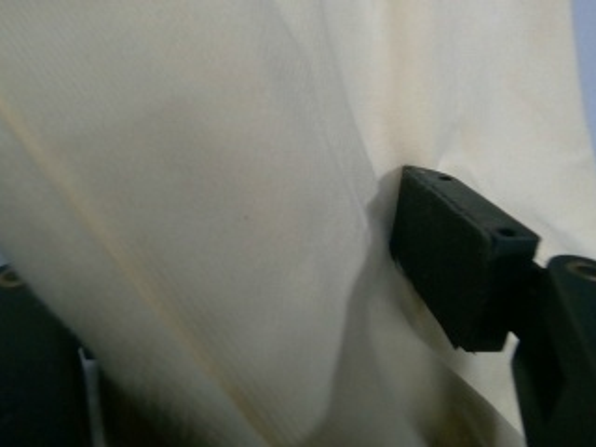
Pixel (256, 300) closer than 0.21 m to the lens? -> Yes
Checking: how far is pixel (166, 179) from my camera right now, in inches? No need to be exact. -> 3
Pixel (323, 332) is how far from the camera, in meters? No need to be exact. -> 0.09
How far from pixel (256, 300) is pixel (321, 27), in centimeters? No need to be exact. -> 8
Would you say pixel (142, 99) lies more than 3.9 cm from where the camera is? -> Yes
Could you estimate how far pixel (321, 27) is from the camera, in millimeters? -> 110
